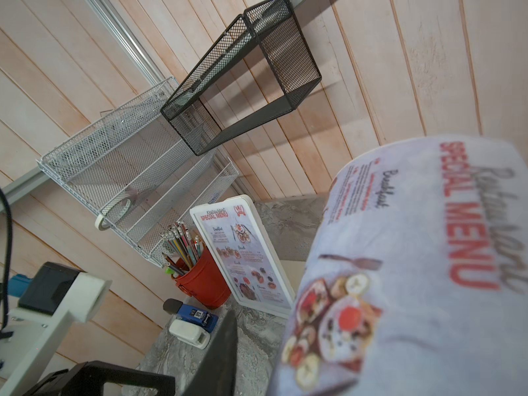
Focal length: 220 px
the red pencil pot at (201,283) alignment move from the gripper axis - 15.1 centimeters left, then 29.2 centimeters down
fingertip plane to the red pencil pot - 29.2 centimeters
